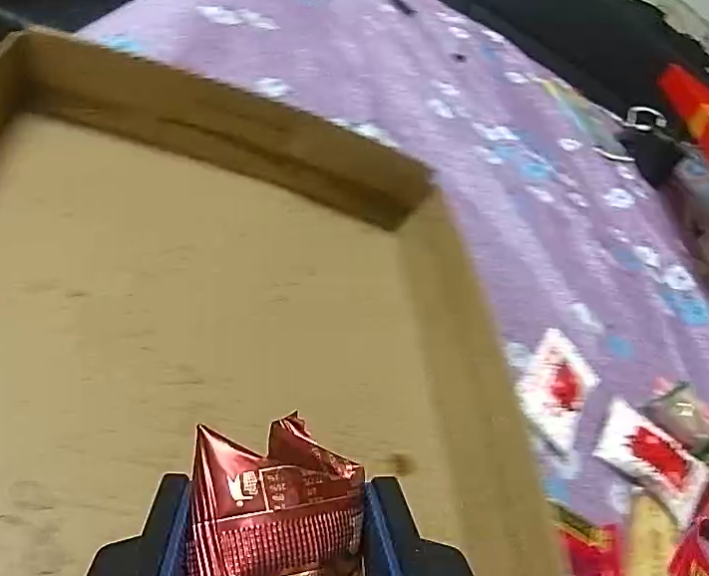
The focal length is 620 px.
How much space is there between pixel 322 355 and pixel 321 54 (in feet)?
0.89

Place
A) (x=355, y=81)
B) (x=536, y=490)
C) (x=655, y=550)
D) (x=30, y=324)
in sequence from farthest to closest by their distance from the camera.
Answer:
(x=355, y=81) > (x=655, y=550) > (x=536, y=490) > (x=30, y=324)

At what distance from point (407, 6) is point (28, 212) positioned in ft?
1.79

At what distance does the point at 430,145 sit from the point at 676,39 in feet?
5.14

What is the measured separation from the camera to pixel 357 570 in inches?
4.19

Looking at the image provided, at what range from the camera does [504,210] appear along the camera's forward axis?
15.39 inches

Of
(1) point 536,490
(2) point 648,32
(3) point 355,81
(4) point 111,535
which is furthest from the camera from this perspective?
(2) point 648,32

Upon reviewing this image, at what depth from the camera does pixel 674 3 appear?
60.63 inches

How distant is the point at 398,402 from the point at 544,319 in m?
0.14

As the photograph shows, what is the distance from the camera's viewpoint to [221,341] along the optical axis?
205mm

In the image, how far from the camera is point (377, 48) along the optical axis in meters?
0.49

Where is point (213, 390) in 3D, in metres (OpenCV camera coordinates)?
(-0.044, 0.032, 0.190)

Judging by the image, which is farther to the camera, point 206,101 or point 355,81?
point 355,81

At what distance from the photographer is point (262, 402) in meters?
0.20

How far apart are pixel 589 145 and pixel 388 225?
1.260ft

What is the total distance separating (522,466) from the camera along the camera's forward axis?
0.680 feet

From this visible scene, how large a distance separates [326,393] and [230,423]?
42mm

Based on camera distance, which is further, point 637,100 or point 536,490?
point 637,100

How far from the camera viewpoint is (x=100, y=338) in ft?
0.59

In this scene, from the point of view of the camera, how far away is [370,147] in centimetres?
27.8

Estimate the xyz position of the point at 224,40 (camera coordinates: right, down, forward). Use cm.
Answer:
(-7.7, -15.7, 35.9)

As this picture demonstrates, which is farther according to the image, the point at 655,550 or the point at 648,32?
the point at 648,32

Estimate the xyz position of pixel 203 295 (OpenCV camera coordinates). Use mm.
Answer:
(-53, 2, 214)
